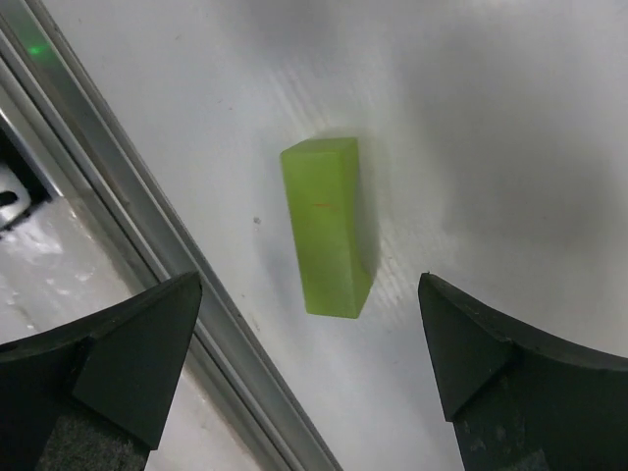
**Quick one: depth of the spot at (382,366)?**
20.8 centimetres.

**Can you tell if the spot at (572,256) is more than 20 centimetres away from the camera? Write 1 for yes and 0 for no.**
0

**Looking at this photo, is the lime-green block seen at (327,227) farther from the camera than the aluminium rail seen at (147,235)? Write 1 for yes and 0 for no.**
0

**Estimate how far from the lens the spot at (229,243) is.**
20.8 centimetres.

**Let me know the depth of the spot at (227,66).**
16.5 centimetres.

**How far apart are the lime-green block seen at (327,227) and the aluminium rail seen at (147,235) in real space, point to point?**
13.8 centimetres.

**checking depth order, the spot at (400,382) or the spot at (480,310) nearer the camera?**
The spot at (480,310).

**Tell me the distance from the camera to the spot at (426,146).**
15.1 centimetres.

